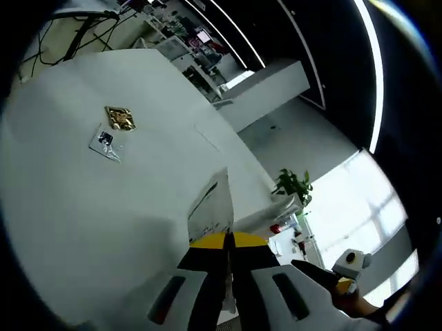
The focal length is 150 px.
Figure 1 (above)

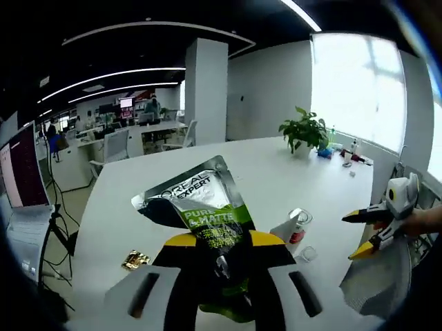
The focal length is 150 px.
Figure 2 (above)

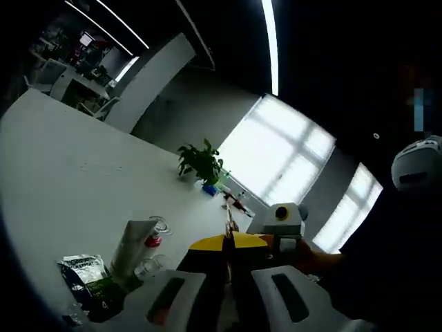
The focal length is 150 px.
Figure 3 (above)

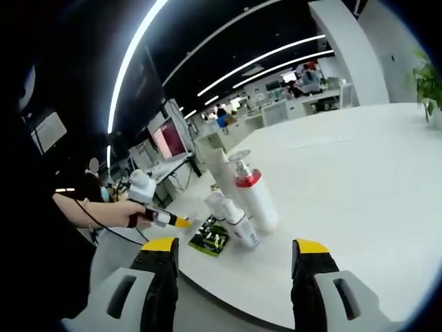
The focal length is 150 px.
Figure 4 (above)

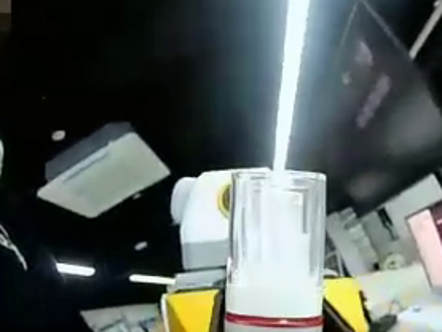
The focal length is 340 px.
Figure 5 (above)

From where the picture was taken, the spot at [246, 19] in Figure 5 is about 2.41 m away.
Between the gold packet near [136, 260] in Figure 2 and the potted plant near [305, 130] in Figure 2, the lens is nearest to the gold packet.
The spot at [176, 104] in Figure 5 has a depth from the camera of 2.99 m.
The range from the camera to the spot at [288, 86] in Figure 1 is 2.60 m.
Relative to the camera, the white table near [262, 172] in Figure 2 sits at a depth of 0.74 m.
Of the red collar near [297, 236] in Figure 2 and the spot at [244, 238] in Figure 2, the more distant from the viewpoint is the red collar near [297, 236] in Figure 2.
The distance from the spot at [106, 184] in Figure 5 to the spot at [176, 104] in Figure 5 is 0.92 m.
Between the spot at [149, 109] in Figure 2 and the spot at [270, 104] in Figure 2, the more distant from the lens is the spot at [149, 109] in Figure 2.
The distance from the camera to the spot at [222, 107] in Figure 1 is 2.85 m.
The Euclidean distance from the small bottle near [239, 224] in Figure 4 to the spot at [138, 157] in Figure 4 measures 5.49 m.
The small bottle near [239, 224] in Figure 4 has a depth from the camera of 0.22 m.
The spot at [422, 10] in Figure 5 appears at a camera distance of 2.65 m.
